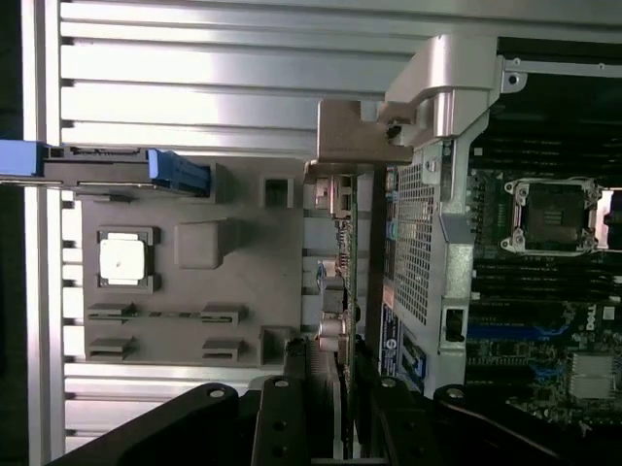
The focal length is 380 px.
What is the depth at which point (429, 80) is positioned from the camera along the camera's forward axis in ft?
0.732

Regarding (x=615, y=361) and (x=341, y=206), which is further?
(x=615, y=361)

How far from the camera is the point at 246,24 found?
37.4 cm

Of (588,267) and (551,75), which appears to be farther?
(588,267)

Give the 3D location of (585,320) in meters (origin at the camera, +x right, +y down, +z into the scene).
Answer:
(0.280, 0.085, 0.385)

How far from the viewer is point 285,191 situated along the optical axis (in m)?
0.369

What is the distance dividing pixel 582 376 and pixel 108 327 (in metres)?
0.481

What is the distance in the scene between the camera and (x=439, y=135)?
0.228 m

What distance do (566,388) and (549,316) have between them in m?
0.078

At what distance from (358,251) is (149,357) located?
0.238 meters

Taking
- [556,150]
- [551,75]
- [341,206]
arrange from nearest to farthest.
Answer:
1. [341,206]
2. [551,75]
3. [556,150]

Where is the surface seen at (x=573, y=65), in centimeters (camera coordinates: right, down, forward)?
(15.2, -9.9, 21.8)

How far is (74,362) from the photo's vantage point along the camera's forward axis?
0.396 metres

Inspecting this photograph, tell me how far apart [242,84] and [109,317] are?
0.846ft

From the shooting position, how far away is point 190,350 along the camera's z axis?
0.386 meters

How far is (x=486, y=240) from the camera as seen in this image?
14.70 inches

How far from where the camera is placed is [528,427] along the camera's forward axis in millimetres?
85

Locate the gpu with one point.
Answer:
(342, 267)
